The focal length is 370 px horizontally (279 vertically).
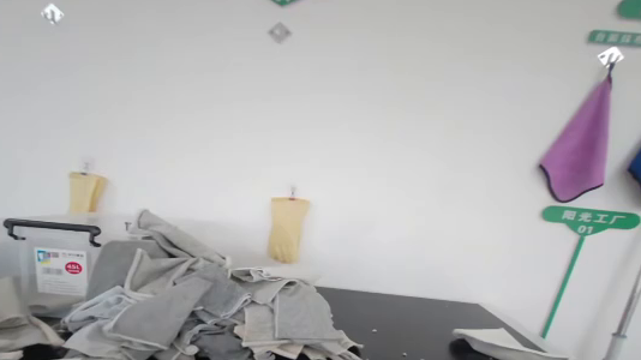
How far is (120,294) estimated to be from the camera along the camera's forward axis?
0.68 m

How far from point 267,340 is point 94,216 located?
1.05m

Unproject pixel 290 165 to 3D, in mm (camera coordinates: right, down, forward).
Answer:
(-110, -52, 1342)

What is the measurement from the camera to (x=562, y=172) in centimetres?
131.6

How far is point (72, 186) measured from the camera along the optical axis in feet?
4.63

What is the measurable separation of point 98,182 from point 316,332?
117.4 centimetres

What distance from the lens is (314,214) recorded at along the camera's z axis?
1308mm

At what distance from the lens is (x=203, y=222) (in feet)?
4.49

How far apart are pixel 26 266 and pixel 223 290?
46.7 cm

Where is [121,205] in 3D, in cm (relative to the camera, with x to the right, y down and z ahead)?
(-74.5, 12.5, 135.6)

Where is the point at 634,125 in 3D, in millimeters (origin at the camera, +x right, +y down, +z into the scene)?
(982, -201, 1326)

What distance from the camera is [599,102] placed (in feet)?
4.35

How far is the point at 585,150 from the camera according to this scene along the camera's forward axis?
51.68 inches

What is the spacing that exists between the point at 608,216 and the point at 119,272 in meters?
1.59

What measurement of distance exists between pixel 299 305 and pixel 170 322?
0.25 metres

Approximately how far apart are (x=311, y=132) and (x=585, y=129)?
34.10 inches

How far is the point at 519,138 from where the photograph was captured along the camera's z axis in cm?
132.5

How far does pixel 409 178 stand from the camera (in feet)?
4.35
